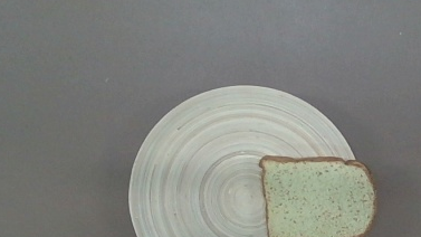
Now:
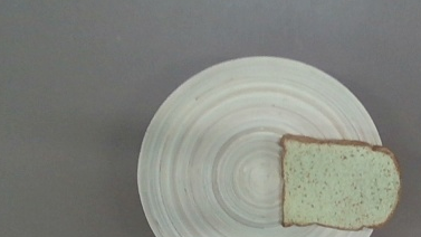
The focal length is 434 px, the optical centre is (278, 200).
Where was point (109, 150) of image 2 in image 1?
[105, 182]
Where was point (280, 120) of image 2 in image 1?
[259, 143]
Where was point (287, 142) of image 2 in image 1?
[265, 163]
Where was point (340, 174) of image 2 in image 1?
[317, 190]
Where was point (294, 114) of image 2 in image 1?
[270, 137]
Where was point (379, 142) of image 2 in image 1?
[352, 157]
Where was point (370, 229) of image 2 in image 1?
out of view
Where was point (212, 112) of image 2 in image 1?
[194, 140]
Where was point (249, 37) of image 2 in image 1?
[224, 69]
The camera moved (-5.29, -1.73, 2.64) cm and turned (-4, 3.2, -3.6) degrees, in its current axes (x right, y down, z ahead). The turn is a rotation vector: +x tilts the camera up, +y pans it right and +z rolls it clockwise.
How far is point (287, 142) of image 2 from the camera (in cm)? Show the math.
Match in image 1: (265, 163)
Lens distortion: small
Corrected for the turn = (265, 163) rotated by (4, -3.2, 3.6) degrees = (244, 131)
Shift in x = 244 - 287 = -43 px
Pixels from centre = 244 - 278 = -34 px
Depth = (focal length * move right - pixels from centre * move ahead) / shift = (434 * (-5.29) - (-34) * 2.64) / (-43) = (-2295.86 - (-89.76)) / (-43) = -2206.1 / (-43) = 51.3 cm
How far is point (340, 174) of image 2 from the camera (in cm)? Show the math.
Match in image 1: (317, 190)
Lens distortion: small
Corrected for the turn = (317, 190) rotated by (4, -3.2, 3.6) degrees = (294, 161)
Shift in x = 294 - 340 = -46 px
Pixels from centre = 294 - 278 = 16 px
Depth = (focal length * move right - pixels from centre * move ahead) / shift = (434 * (-5.29) - 16 * 2.64) / (-46) = (-2295.86 - 42.24) / (-46) = -2338.1 / (-46) = 50.8 cm
